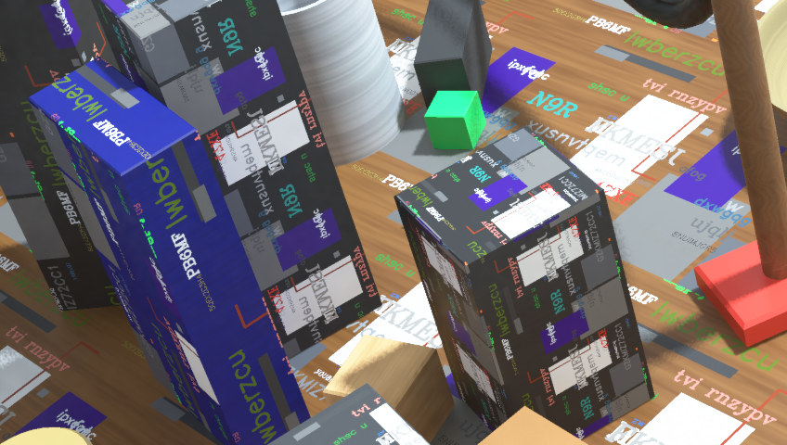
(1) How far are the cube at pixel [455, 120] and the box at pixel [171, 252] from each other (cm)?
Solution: around 26.6 centimeters
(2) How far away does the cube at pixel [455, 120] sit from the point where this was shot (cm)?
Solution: around 111.3 centimeters
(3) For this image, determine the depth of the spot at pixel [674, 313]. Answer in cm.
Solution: around 97.8 centimeters
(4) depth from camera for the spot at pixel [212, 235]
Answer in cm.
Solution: around 90.2 centimeters
